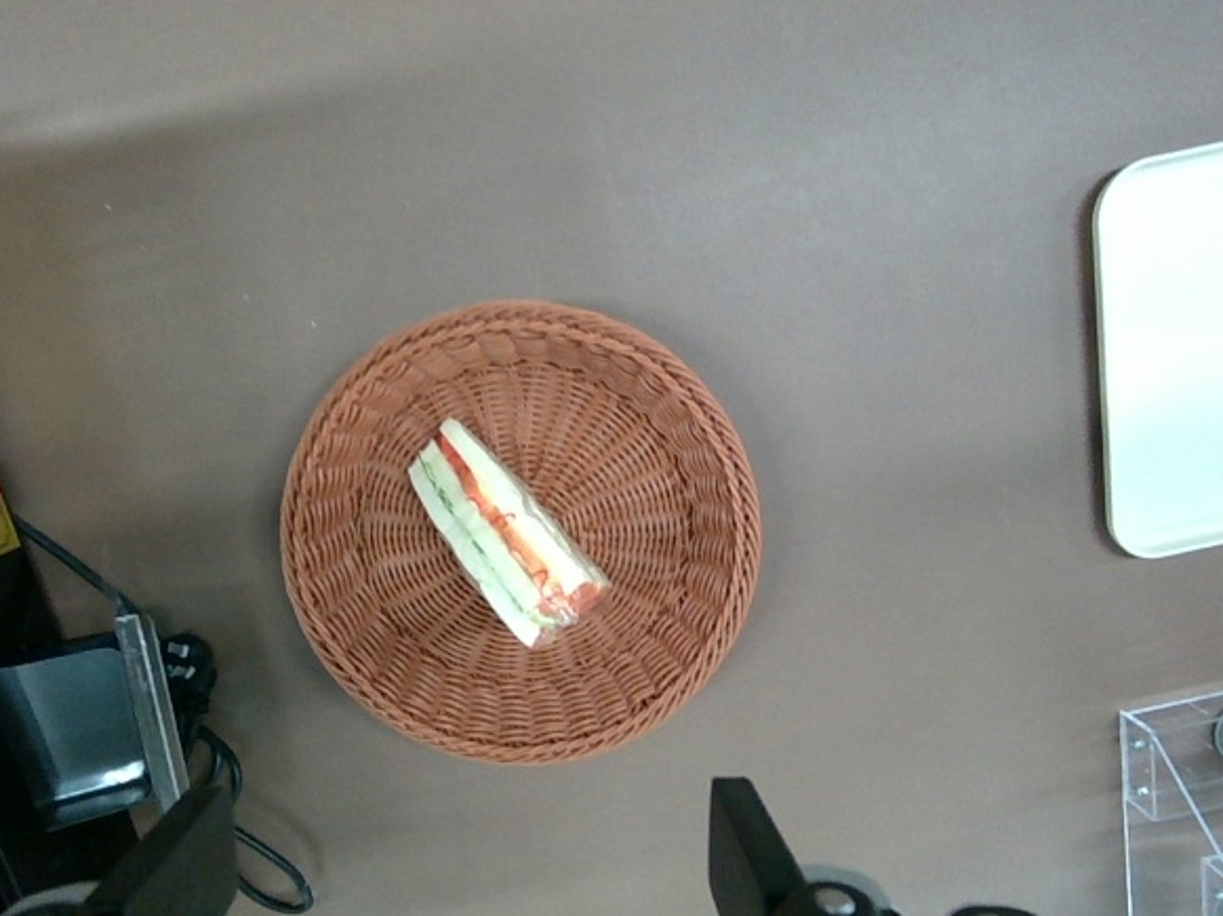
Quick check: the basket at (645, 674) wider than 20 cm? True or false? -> True.
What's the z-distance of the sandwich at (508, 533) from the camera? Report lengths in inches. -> 17.9 in.
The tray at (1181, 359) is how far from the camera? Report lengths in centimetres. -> 54.3 cm.
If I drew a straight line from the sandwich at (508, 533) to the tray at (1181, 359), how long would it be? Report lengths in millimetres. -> 465 mm.
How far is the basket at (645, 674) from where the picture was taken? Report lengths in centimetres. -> 54.8 cm.
